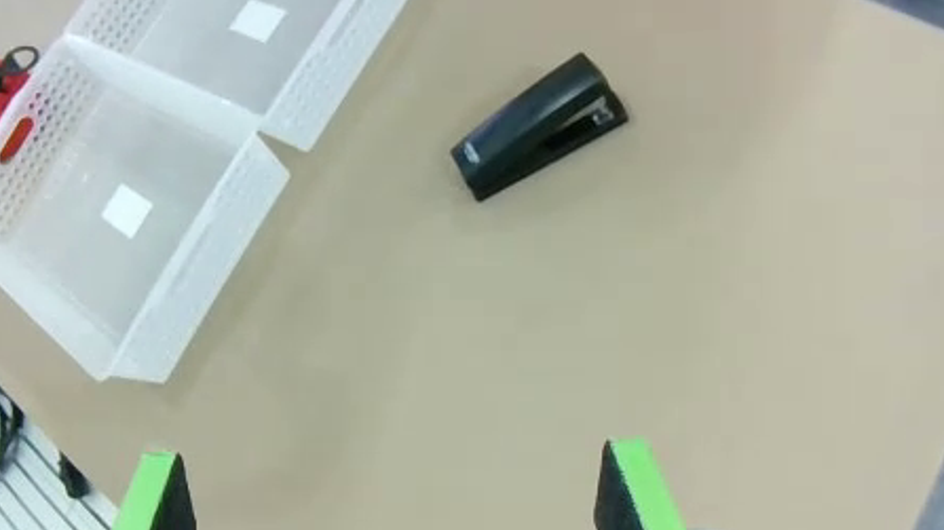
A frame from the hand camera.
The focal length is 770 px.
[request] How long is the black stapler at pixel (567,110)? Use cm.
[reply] Approximately 11.0 cm
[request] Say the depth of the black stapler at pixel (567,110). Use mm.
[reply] Approximately 473 mm
